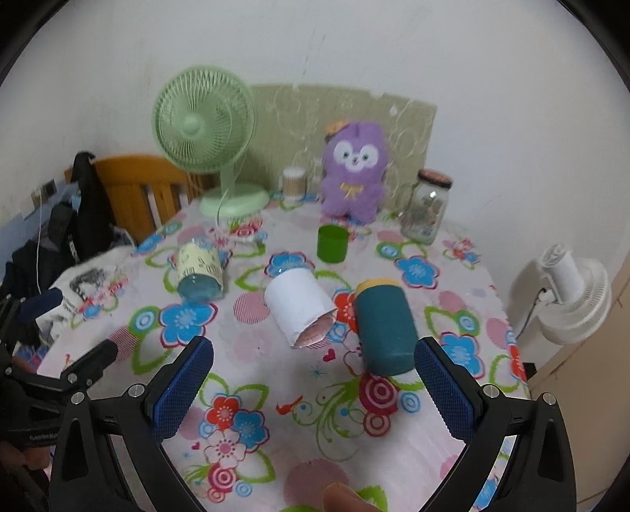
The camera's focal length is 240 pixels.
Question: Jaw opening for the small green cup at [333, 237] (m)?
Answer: 0.047 meters

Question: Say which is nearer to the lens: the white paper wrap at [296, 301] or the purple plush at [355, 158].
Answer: the white paper wrap

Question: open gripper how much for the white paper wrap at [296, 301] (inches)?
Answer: 2.5 inches

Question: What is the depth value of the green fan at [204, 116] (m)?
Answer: 0.320 meters

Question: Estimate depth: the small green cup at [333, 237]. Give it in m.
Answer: 0.395 meters

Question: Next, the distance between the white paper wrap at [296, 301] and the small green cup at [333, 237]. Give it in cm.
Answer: 17.5 centimeters

